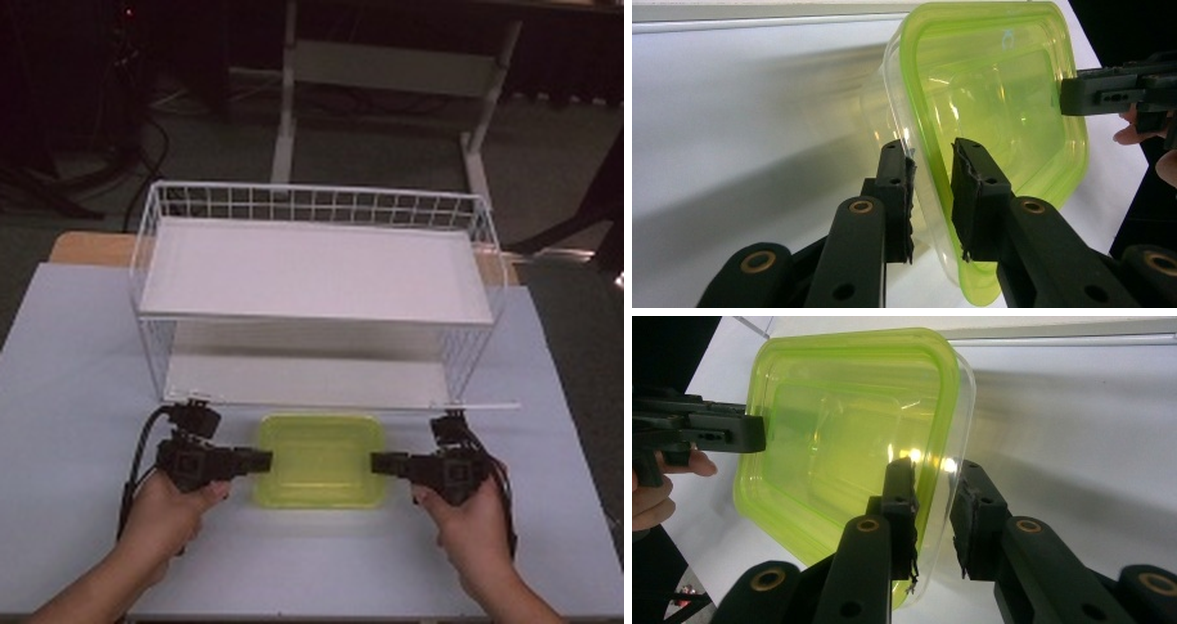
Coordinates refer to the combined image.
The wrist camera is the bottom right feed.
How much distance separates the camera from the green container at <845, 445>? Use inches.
6.7 in
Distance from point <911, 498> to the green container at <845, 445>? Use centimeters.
10.5 cm
